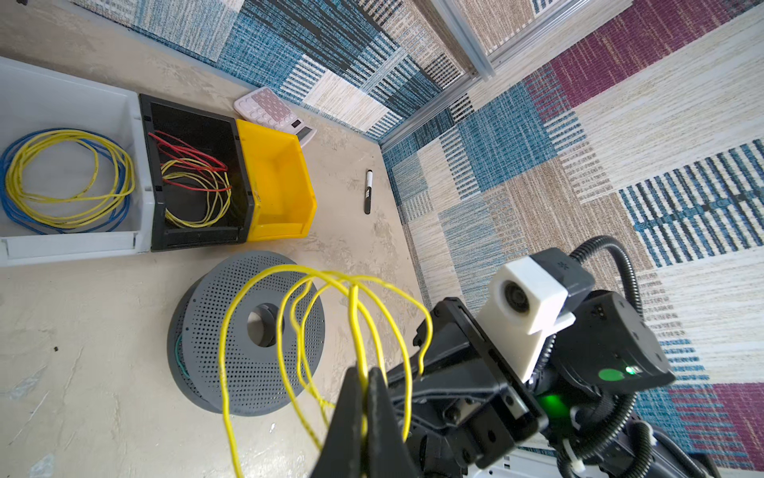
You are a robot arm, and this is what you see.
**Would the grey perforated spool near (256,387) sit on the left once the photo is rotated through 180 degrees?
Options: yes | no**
no

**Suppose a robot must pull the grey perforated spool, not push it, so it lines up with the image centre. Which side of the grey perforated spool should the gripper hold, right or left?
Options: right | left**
right

